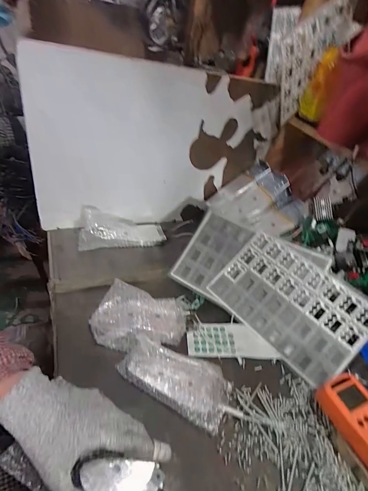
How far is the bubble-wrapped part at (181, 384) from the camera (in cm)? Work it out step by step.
Edges: (128, 350), (223, 413)
Actual span: about 17.1 cm
Span in the image = sqrt((223 - 128)^2 + (413 - 350)^2) = 114 px
Focal length: about 280 px
Depth = focal length * actual span / span in the image = 280 * 17.1 / 114 = 42.0 cm
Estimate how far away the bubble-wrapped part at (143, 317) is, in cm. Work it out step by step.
Edges: (88, 320), (186, 320)
Actual span: about 16.7 cm
Span in the image = 186 - 88 = 98 px
Depth = focal length * actual span / span in the image = 280 * 16.7 / 98 = 47.7 cm
